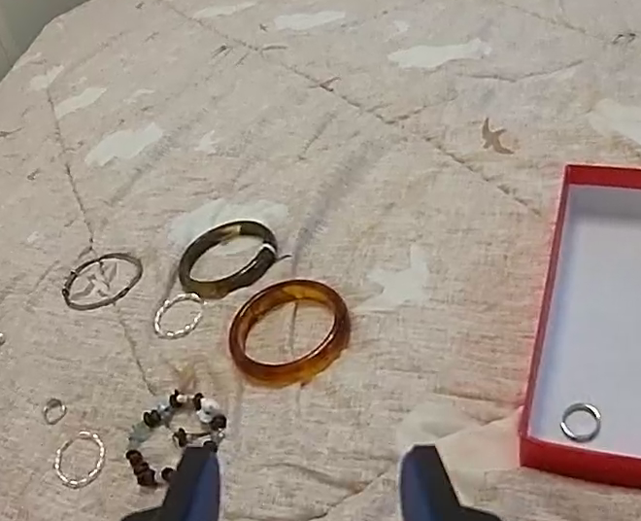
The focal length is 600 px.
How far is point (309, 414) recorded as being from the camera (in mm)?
317

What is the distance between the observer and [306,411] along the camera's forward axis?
0.319 meters

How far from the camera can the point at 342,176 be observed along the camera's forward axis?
1.572 feet

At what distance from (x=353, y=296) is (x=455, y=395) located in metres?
0.099

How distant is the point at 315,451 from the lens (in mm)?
298

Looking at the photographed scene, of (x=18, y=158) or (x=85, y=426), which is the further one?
(x=18, y=158)

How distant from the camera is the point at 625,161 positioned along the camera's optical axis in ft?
1.328

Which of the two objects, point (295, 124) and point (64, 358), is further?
point (295, 124)

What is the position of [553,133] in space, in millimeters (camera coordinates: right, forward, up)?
(187, 451, 105)

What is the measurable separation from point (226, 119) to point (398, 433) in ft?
1.409

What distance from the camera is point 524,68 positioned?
564 mm

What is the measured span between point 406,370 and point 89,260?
0.306 m

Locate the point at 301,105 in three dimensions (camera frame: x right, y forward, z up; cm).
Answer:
(-1.9, 60.8, 16.1)

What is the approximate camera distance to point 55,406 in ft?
1.256

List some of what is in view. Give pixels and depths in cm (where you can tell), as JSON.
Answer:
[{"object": "ring", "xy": [582, 422]}, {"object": "quilt", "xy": [417, 60], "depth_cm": 63.6}, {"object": "beaded bracelet", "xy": [184, 439]}]

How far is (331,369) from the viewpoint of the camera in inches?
13.30

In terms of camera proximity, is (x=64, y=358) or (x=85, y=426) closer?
(x=85, y=426)

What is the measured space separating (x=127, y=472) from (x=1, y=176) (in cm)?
54.7
